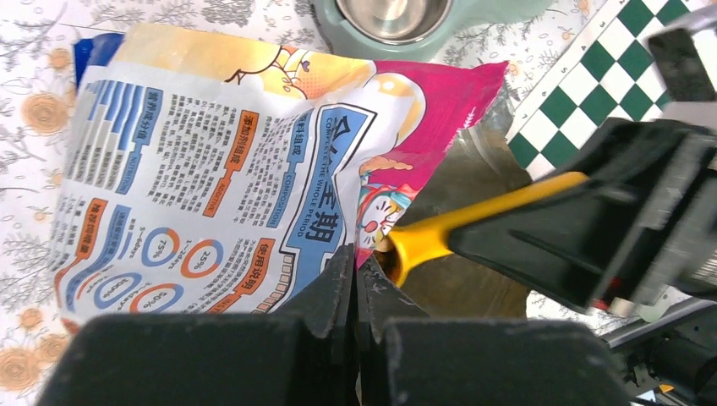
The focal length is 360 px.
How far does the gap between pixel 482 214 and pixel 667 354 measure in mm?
437

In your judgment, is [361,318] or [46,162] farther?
[46,162]

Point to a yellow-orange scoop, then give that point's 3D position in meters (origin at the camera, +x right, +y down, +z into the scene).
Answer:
[429,240], at (0.041, 0.020, 0.219)

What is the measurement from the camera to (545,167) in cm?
43.6

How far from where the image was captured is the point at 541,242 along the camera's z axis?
19.4 cm

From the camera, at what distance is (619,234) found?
0.177 m

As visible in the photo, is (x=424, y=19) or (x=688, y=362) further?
(x=688, y=362)

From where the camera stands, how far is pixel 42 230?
1.206ft

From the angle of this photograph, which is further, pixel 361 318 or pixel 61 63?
pixel 61 63

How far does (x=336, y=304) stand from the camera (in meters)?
0.086

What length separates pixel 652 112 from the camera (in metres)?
0.451

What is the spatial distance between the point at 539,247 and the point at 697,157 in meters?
0.077

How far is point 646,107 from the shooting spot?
17.66 inches

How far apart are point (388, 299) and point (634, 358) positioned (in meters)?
0.543

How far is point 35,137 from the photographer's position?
0.360 metres

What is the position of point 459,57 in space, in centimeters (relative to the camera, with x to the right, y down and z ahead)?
(11.3, -17.1, 41.3)

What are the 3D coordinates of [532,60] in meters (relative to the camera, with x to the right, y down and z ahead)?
(0.203, -0.172, 0.425)

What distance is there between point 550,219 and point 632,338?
0.413 m
